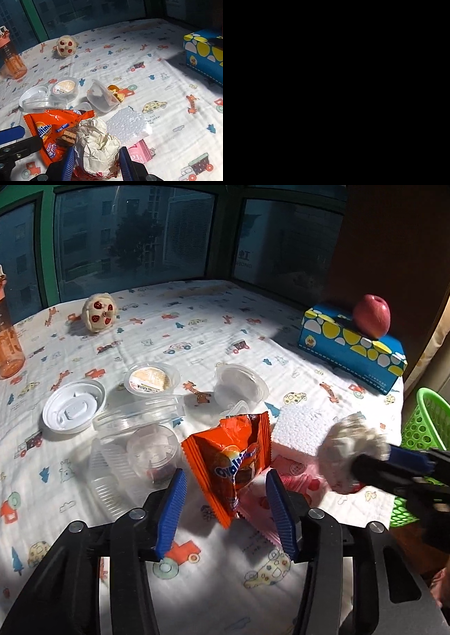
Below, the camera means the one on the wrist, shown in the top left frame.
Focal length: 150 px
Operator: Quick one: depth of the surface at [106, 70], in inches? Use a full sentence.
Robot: The surface at [106, 70] appears at a camera distance of 15.7 in.
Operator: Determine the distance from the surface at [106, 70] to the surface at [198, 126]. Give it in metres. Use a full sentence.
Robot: The actual distance between the surface at [106, 70] and the surface at [198, 126] is close to 0.272 m.
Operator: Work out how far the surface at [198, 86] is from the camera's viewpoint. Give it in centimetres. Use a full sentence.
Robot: The surface at [198, 86] sits 27.7 cm from the camera.
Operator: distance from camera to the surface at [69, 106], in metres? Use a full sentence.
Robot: The surface at [69, 106] lies at roughly 0.310 m from the camera.
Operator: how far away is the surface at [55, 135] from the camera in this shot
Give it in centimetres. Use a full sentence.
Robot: Along the camera's viewing axis, the surface at [55, 135] is 18.1 cm out.
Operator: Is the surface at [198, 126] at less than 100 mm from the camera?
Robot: no
